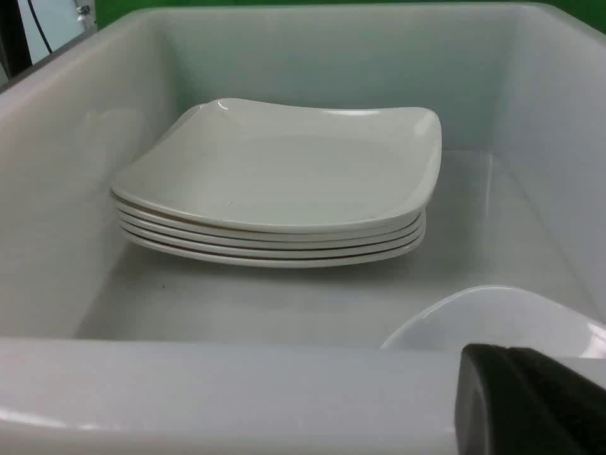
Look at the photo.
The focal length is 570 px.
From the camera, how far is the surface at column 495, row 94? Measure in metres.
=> around 0.582 metres
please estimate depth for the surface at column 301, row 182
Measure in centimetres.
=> around 47.0 centimetres
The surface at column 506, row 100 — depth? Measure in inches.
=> around 22.6 inches
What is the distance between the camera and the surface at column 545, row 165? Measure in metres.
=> around 0.481 metres
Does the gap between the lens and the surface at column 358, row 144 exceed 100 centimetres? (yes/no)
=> no
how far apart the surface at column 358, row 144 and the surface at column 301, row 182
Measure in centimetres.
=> around 8.5 centimetres
